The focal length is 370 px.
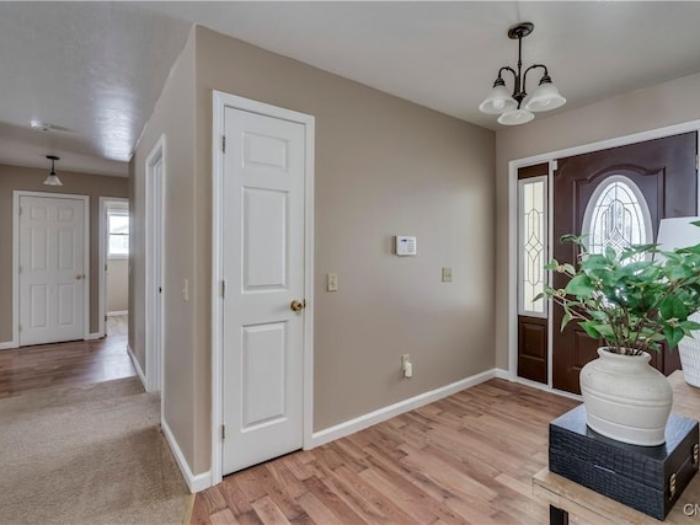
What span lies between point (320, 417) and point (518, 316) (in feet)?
7.34

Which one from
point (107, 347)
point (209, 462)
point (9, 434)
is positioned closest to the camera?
point (209, 462)

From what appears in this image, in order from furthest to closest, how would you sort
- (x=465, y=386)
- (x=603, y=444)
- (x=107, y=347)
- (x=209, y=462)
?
(x=107, y=347), (x=465, y=386), (x=209, y=462), (x=603, y=444)

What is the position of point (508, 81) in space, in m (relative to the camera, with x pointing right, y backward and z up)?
(1.12, -2.62, 1.28)

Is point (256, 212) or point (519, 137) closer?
point (256, 212)

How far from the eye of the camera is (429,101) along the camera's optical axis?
2983 millimetres

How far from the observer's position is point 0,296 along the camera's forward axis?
474 centimetres

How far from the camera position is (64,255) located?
521 cm

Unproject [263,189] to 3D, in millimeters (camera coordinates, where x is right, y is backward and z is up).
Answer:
(-512, -2148, 431)

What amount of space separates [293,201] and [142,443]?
194 cm

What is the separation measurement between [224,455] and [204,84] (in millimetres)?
2043

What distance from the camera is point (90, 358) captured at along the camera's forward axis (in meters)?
4.40

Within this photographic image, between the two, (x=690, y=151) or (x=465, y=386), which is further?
(x=465, y=386)

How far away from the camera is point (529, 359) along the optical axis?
3.53m

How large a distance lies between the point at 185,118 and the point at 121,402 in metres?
2.48

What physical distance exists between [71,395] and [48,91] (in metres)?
2.56

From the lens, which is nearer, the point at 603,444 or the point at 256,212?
the point at 603,444

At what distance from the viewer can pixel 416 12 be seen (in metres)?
1.88

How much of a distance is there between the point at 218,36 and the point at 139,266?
102 inches

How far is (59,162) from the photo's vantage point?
467 cm

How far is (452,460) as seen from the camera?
2.26 metres

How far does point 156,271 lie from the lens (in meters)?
3.16

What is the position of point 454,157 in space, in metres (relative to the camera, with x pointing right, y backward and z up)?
(0.94, -3.34, 0.95)
